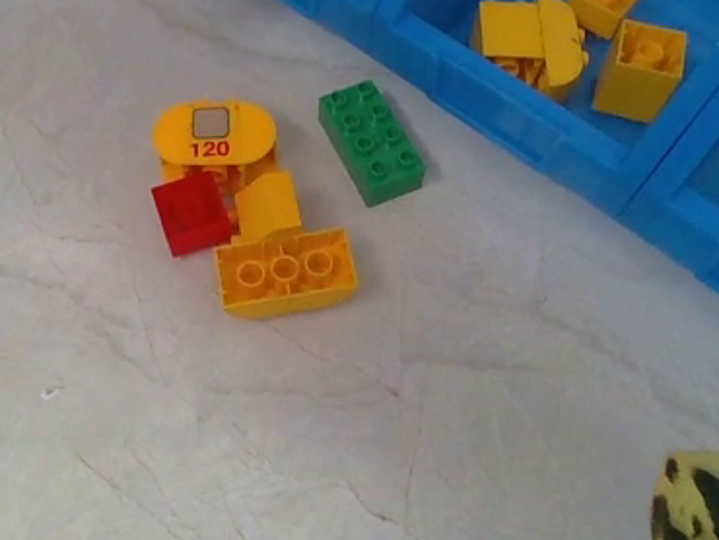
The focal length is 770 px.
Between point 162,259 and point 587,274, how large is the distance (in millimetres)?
211

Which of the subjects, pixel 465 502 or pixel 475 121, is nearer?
pixel 465 502

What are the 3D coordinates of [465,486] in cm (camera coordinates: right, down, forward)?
(4.4, 9.2, 34.5)

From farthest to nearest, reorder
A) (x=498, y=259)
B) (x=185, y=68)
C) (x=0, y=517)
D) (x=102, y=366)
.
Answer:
(x=185, y=68) > (x=498, y=259) > (x=102, y=366) > (x=0, y=517)

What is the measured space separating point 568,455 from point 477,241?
0.355 ft

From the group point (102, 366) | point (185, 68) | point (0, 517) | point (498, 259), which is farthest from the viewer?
point (185, 68)

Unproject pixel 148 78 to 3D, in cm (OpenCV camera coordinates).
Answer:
(-12.2, -11.1, 42.6)

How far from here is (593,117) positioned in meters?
0.428

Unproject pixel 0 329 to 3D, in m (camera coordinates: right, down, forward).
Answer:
(-0.174, 0.029, 0.356)

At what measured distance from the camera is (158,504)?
0.330 meters

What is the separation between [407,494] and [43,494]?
0.158 m

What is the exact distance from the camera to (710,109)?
0.324m

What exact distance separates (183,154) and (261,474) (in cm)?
15.6

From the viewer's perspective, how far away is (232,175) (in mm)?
382

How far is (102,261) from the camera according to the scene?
1.232ft

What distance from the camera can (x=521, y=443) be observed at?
13.95 inches

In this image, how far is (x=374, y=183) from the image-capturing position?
386 mm

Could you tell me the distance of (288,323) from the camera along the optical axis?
1.211ft

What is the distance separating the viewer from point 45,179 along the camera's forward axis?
393mm

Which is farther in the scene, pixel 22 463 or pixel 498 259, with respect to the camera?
pixel 498 259

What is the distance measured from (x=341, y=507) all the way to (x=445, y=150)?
0.193 metres

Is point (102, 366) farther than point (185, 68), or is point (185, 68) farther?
point (185, 68)

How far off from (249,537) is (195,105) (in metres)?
0.208
